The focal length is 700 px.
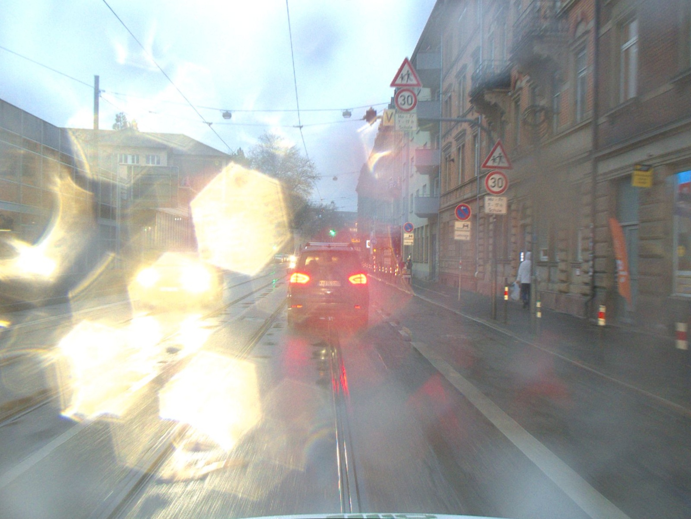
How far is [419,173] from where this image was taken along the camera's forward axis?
18093 mm

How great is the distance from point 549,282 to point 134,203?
105 ft

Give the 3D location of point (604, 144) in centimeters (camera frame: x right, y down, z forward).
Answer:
(642, -272, 1726)

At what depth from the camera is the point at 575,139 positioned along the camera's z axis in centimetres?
1951

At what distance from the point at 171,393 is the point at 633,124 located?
41.1ft

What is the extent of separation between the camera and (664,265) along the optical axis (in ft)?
46.7

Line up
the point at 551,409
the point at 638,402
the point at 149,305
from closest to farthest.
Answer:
the point at 551,409, the point at 638,402, the point at 149,305

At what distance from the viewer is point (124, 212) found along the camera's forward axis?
45.4 meters

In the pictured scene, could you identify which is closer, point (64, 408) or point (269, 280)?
point (64, 408)

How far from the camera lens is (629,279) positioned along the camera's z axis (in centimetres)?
1439

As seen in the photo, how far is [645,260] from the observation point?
1496 centimetres

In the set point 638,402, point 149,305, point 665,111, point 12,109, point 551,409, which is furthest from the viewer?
point 12,109

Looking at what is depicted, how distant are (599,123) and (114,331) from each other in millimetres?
12265

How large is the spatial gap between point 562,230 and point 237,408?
1529cm

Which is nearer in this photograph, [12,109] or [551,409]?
[551,409]

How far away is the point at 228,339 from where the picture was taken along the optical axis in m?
12.5

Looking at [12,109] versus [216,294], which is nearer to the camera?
[216,294]

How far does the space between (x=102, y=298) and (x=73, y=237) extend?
22.6 meters

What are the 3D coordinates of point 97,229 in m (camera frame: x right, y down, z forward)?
(-13.73, -1.56, 38.59)

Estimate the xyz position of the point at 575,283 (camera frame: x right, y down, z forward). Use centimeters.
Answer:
(647, 63, 1964)

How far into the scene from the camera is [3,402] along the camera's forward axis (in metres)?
7.04

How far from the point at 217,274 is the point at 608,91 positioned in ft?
37.9

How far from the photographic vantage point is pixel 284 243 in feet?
48.3
